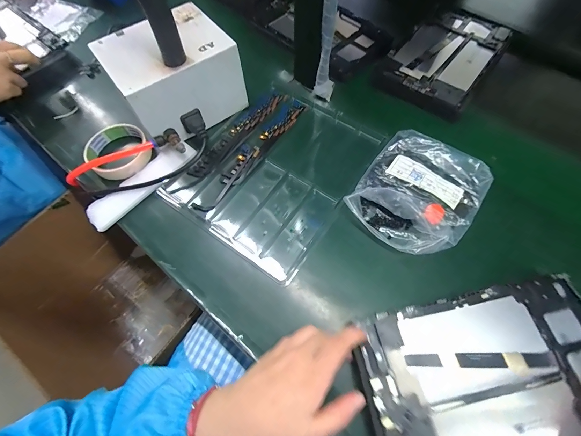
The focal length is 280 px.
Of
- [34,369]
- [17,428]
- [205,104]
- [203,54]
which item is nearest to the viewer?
[17,428]

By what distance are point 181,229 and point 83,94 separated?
13.69 inches

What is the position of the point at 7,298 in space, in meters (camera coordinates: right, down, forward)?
(-0.615, 0.175, 0.607)

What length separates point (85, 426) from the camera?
0.253 metres

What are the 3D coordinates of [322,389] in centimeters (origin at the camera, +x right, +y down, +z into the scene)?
(2.6, 13.9, 22.7)

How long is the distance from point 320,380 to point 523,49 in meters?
1.539

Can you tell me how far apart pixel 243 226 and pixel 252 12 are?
46.3 centimetres

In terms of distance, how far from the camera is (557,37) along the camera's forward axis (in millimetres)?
1049

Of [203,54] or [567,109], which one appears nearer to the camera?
[203,54]

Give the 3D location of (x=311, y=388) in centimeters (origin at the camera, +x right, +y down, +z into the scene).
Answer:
(1.7, 13.7, 22.6)

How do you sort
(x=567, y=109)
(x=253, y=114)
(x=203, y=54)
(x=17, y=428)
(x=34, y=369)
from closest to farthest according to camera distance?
(x=17, y=428) → (x=203, y=54) → (x=253, y=114) → (x=34, y=369) → (x=567, y=109)

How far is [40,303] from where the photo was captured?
65.8cm

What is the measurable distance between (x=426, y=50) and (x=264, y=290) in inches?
19.25

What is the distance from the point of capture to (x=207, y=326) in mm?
435

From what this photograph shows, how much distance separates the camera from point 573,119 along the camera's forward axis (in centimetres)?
110.0

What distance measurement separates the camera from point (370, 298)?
1.079ft

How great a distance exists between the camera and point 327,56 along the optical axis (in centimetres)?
39.9

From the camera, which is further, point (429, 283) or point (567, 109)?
point (567, 109)

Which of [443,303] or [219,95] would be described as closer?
[443,303]

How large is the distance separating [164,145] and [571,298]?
1.698 ft

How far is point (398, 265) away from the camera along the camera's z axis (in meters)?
0.338

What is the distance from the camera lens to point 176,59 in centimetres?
34.1
